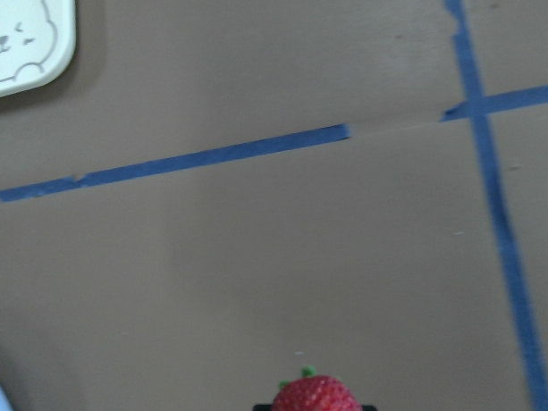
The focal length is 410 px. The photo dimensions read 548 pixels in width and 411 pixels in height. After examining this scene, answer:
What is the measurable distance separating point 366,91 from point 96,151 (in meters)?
0.183

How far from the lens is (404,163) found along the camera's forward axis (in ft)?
0.772

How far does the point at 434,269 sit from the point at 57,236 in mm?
239

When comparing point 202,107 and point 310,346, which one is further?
point 202,107

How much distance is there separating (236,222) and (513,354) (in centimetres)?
16.6

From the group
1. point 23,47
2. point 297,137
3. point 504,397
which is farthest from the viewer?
point 23,47

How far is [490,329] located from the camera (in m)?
0.213

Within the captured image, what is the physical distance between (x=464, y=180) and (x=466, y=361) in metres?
0.097

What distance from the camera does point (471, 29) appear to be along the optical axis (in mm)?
234

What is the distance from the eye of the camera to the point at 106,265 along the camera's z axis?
0.267m

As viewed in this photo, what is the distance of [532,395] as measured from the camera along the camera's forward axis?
20.7 cm

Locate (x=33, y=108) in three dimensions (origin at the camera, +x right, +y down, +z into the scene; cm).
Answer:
(-17.0, -6.9, 29.3)

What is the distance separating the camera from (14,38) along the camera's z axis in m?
0.303

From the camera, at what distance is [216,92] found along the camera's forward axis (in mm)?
266

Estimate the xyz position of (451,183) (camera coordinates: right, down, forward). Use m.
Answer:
(0.098, -0.012, 0.226)

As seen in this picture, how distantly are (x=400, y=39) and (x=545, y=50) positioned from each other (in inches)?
3.06

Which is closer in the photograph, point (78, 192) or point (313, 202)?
point (313, 202)

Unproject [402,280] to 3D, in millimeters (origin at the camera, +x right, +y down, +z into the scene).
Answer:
(72, 42, 230)

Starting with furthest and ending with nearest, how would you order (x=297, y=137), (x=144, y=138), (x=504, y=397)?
1. (x=144, y=138)
2. (x=297, y=137)
3. (x=504, y=397)

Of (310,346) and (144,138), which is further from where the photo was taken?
(144,138)

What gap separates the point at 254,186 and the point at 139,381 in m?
0.139

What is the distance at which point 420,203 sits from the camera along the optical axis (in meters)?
0.231

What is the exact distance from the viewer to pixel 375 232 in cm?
23.6
